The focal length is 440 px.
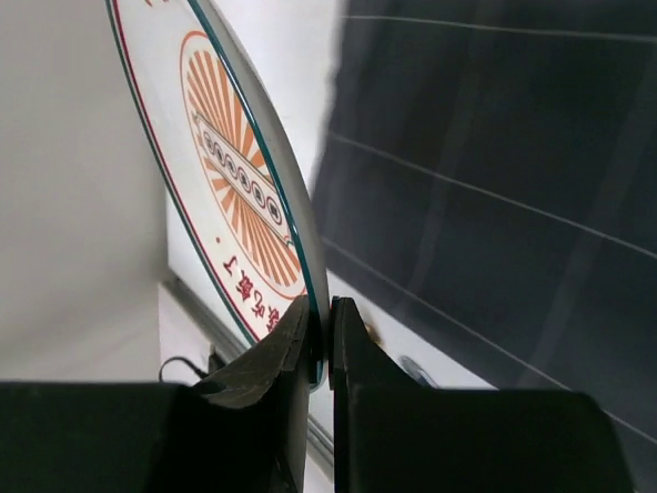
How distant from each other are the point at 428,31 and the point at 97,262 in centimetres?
60.5

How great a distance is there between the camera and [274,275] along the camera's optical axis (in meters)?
0.212

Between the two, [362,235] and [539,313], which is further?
[362,235]

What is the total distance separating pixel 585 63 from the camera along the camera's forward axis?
207 mm

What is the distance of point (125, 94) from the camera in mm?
613

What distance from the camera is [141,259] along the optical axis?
2.372ft

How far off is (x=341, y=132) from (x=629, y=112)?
0.202 meters

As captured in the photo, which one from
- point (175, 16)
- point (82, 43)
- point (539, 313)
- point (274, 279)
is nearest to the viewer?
point (175, 16)

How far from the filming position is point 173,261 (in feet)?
2.317

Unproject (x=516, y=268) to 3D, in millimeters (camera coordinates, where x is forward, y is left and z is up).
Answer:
(252, -111, -13)

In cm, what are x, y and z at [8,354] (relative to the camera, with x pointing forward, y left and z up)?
(64.6, 46.9, -15.9)

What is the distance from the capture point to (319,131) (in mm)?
373

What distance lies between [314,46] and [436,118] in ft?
0.458

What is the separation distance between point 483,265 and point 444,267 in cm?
3.0

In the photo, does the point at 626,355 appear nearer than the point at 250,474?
No

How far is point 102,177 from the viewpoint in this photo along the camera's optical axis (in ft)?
2.086

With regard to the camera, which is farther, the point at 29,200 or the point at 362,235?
the point at 29,200

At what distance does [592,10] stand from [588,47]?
0.052 ft

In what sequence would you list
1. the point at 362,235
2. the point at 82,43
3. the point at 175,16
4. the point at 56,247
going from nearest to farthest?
1. the point at 175,16
2. the point at 362,235
3. the point at 82,43
4. the point at 56,247

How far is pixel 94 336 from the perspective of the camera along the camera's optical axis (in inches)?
28.51

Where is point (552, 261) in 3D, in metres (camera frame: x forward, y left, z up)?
(0.235, -0.123, -0.008)

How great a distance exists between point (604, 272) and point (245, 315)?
7.55 inches

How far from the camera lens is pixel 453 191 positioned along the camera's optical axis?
277 mm
